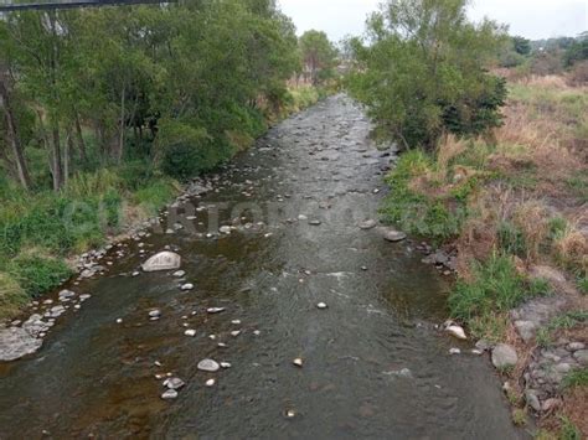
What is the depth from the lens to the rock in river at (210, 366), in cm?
762.5
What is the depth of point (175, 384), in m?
7.219
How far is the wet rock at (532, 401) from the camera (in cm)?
677.7
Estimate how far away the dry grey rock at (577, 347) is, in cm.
740.2
